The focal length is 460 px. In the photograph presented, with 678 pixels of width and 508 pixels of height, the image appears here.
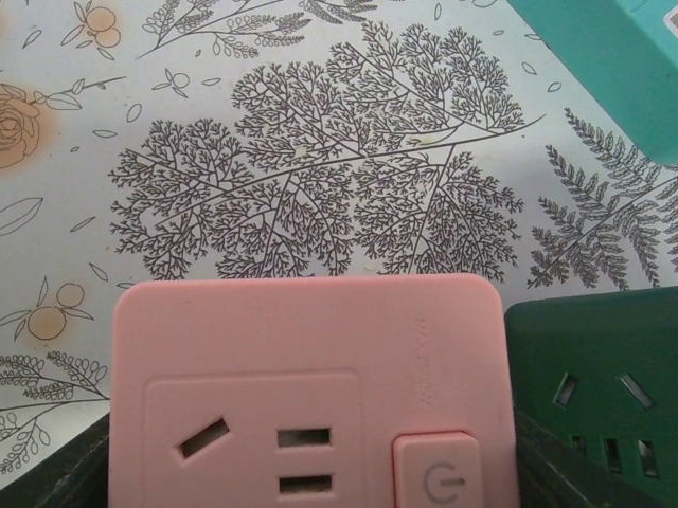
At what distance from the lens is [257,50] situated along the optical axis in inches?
6.47

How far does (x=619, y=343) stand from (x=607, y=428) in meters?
0.019

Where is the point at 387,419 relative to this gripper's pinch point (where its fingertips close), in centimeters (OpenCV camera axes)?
(1.3, -1.0, -2.8)

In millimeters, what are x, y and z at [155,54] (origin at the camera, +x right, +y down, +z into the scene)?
(-66, -71, 157)

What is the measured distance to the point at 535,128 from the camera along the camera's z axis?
180 mm

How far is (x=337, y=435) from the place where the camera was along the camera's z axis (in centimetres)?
6.6

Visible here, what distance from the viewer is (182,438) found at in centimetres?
6.2

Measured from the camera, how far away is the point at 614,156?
184 millimetres

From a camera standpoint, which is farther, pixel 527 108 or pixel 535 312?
pixel 527 108

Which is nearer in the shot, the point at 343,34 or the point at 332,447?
the point at 332,447

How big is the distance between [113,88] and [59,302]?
0.075m

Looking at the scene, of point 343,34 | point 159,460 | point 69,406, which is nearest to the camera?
point 159,460

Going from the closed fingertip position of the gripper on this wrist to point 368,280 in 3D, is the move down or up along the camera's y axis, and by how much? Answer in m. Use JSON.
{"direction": "up", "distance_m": 0.030}

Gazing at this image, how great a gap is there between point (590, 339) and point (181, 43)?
0.515 feet

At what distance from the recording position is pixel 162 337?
64mm

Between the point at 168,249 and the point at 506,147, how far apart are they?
128 mm

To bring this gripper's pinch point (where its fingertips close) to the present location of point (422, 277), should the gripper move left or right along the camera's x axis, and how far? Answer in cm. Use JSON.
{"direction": "right", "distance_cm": 1.9}

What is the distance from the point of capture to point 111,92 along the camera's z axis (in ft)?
0.500

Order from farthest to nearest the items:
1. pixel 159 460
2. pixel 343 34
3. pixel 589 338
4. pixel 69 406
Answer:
pixel 343 34, pixel 69 406, pixel 589 338, pixel 159 460

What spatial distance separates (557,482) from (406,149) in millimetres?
122

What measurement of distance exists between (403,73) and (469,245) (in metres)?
0.068

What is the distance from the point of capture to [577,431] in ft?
0.245

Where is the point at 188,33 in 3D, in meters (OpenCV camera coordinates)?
(-0.055, -0.080, 0.161)

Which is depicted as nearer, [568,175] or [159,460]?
[159,460]

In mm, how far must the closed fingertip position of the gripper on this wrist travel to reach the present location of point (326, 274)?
67

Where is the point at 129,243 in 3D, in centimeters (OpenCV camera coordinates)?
(-6.9, -0.3, 14.6)

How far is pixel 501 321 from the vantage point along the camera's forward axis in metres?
0.073
